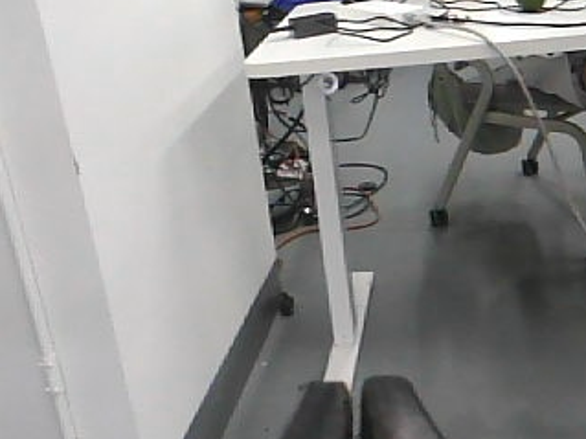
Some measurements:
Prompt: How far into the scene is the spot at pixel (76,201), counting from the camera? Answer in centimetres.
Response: 129.2 cm

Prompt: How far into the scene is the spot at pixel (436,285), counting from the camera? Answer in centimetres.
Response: 227.8 cm

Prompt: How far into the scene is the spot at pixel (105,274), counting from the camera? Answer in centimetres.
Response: 134.4 cm

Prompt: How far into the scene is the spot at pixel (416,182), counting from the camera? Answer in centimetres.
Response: 299.2 cm

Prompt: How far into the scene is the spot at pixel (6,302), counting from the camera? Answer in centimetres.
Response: 137.8 cm

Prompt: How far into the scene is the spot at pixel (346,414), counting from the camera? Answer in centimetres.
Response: 10.5 cm

